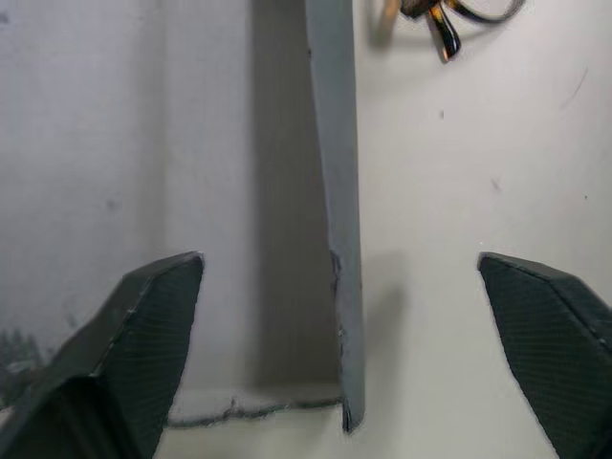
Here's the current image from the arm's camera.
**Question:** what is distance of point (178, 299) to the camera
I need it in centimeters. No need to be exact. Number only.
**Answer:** 8

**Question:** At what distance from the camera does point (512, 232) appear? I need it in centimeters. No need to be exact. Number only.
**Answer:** 13

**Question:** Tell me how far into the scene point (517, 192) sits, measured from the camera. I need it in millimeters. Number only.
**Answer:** 129

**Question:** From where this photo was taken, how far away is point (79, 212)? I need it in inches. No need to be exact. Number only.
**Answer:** 5

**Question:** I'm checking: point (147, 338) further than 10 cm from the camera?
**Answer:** No

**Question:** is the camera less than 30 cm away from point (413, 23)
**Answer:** Yes

